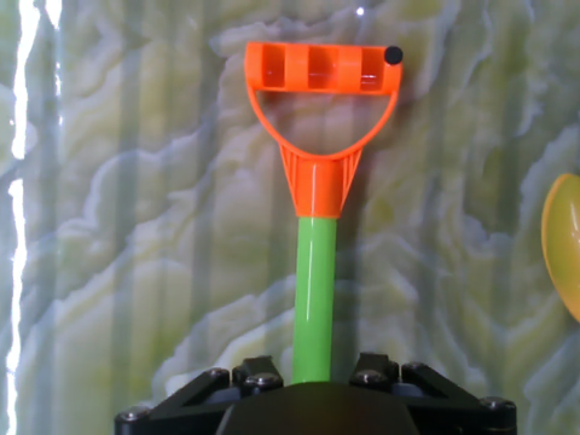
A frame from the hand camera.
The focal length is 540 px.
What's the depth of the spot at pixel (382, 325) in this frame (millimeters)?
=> Around 288 mm
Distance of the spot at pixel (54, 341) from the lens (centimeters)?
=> Around 29.6 cm
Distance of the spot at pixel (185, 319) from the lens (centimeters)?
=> Around 29.3 cm
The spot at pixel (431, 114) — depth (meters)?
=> Around 0.280 m
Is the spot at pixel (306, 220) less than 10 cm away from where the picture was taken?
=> No
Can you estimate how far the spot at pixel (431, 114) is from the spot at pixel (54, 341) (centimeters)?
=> Around 23.0 cm
